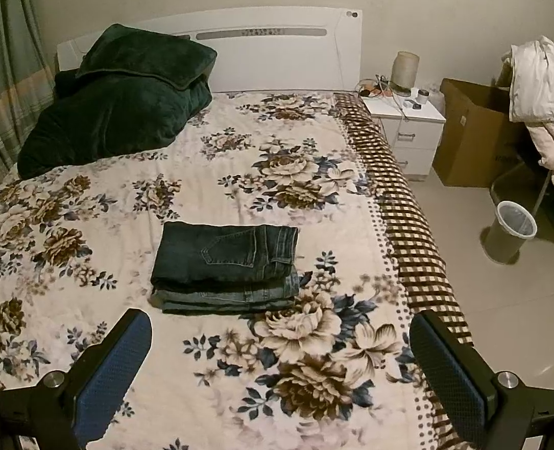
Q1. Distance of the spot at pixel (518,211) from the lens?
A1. 123.4 cm.

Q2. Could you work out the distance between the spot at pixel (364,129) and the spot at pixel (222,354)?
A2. 102.9 cm.

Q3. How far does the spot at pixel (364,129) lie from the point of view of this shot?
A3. 122.9 cm.

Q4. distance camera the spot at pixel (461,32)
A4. 135.5 cm.

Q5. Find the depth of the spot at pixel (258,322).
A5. 65.4 cm.

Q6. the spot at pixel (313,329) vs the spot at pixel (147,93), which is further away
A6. The spot at pixel (147,93).

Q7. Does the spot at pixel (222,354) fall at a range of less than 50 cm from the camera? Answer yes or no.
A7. No.

